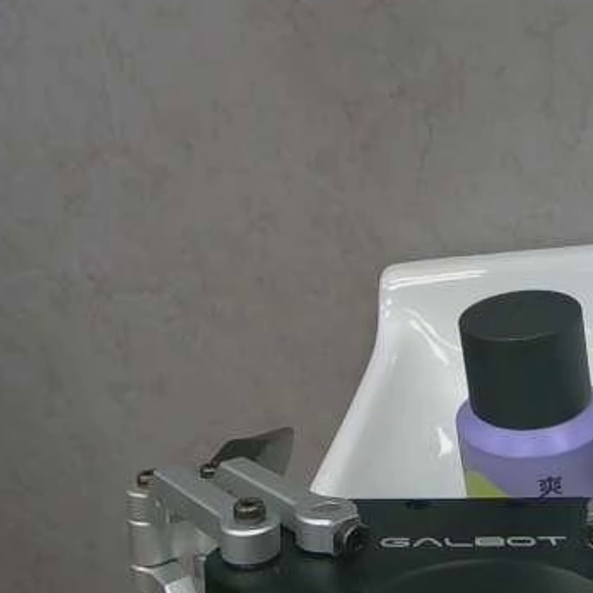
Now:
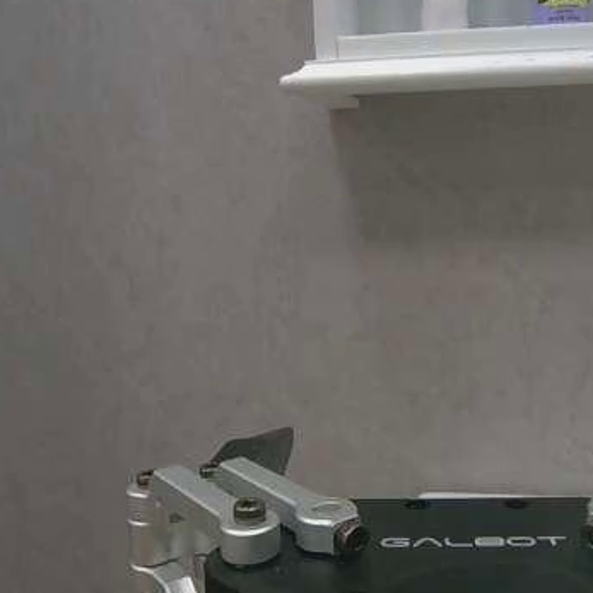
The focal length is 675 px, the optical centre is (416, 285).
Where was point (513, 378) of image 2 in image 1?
[517, 45]
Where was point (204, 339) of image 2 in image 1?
[9, 63]
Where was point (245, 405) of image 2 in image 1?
[98, 165]
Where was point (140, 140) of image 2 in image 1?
out of view
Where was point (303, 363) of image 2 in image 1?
[167, 77]
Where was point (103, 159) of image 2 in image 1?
out of view
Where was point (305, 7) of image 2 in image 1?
out of view
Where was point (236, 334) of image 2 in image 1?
[55, 44]
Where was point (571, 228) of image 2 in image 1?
out of view
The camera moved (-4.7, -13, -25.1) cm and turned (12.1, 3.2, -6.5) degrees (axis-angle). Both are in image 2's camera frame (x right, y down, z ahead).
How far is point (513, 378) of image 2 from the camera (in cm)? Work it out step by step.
In image 1: (517, 45)
Lens distortion: small
With the camera's turn undone = (517, 45) rotated by (-12.1, -3.2, 6.5) degrees = (492, 207)
Shift in y = 207 - 378 = -171 px
Pixels from centre = 207 - 285 = -78 px
Depth = (focal length * move down - pixels from centre * move ahead) / shift = (675 * (-13) - (-78) * (-25.1)) / (-171) = (-8775 - 1957.8) / (-171) = -10732.8 / (-171) = 62.8 cm
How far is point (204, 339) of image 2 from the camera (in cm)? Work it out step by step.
In image 1: (9, 63)
Lens distortion: small
With the camera's turn undone = (9, 63) rotated by (-12.1, -3.2, 6.5) degrees = (-1, 163)
Shift in x = -1 - 204 = -205 px
Pixels from centre = -1 - 416 = -417 px
Depth = (focal length * move right - pixels from centre * move ahead) / shift = (675 * (-4.7) - (-417) * (-25.1)) / (-205) = (-3172.5 - 10466.7) / (-205) = -13639.2 / (-205) = 66.5 cm
